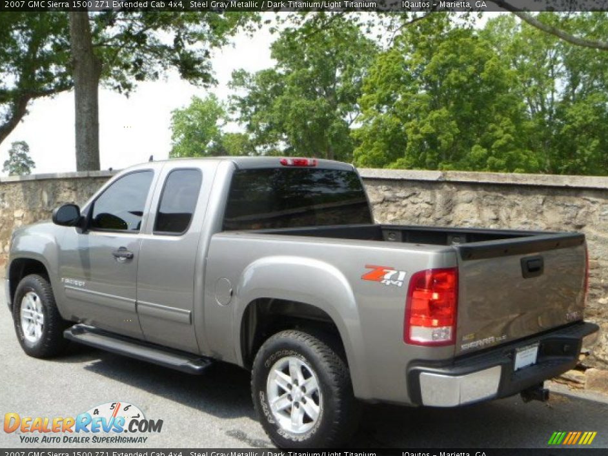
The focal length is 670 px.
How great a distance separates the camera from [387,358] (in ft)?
12.0

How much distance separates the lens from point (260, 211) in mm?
5071

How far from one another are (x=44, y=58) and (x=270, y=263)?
19604mm

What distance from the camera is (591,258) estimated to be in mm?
6188

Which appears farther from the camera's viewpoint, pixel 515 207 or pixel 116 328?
pixel 515 207

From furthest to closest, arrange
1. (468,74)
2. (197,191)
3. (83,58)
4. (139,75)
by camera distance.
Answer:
1. (468,74)
2. (139,75)
3. (83,58)
4. (197,191)

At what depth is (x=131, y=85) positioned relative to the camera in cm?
1905

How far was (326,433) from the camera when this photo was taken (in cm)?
391

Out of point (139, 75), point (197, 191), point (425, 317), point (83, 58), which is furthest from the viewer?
point (139, 75)

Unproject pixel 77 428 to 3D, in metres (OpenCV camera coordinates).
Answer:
(-1.58, 1.40, 4.68)

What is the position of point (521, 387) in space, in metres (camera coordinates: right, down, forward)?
(1.26, 0.92, 3.88)

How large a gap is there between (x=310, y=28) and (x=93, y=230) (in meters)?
11.1

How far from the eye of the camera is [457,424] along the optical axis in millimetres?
4765

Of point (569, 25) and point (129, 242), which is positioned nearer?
point (129, 242)

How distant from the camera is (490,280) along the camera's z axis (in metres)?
3.71

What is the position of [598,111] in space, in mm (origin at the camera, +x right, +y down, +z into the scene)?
(20193, -7962, 46094)

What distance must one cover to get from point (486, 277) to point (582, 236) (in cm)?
125

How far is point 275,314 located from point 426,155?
36589 mm

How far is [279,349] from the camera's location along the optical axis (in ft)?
13.8

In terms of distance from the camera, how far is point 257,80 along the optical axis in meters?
55.9

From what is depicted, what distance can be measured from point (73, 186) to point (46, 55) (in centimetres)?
1148

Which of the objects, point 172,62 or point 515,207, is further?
point 172,62

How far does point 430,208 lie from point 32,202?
812 centimetres
